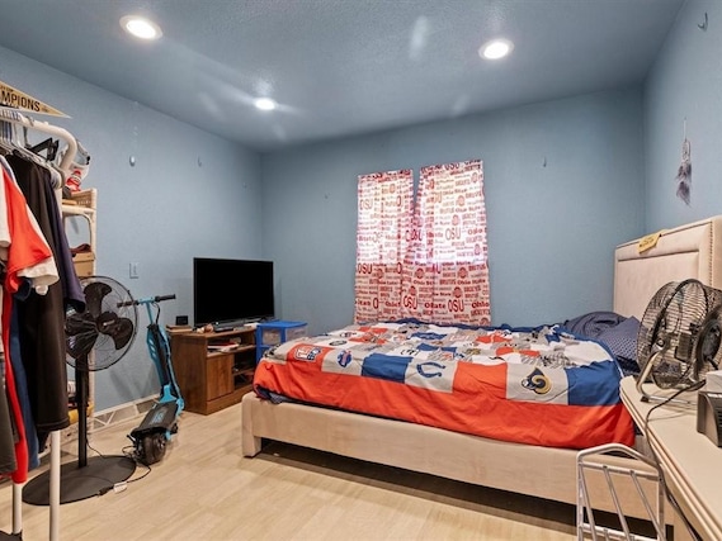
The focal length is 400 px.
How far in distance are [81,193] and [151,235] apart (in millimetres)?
847

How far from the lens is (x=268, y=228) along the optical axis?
4.85 metres

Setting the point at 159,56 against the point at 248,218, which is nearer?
the point at 159,56

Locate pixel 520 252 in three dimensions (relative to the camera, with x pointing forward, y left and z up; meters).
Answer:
(3.64, -1.45, 0.16)

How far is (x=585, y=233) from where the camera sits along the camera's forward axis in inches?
135

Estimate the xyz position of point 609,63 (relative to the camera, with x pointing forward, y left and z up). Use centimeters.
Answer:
(291, -179, 149)

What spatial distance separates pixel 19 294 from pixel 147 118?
2.87 metres

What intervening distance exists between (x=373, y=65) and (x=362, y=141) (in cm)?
146

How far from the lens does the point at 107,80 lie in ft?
9.80

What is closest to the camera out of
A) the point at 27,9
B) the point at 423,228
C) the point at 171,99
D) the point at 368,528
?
the point at 368,528

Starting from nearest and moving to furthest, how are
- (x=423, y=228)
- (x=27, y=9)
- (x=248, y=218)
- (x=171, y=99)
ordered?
1. (x=27, y=9)
2. (x=171, y=99)
3. (x=423, y=228)
4. (x=248, y=218)

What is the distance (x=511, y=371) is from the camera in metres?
2.00

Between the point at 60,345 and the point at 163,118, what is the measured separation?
3027mm

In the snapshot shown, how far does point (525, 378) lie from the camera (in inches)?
76.4

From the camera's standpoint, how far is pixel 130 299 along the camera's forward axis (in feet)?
7.42

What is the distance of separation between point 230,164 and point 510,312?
3.31 meters

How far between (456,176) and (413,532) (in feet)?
9.74

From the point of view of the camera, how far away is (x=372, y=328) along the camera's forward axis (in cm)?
332

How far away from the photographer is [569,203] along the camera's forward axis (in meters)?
3.48

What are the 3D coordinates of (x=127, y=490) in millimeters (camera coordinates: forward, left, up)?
(2142, 1272, -1201)

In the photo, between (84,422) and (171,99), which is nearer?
(84,422)

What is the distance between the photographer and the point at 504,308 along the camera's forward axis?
370cm

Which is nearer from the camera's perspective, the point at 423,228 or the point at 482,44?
the point at 482,44
